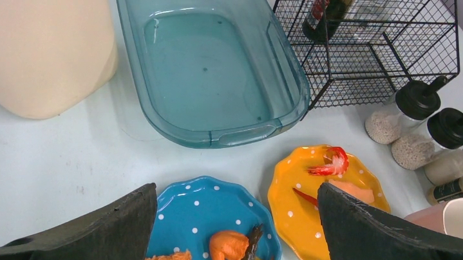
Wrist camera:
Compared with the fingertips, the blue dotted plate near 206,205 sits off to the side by 45 mm to the left.
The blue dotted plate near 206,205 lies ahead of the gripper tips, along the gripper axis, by 115 mm.
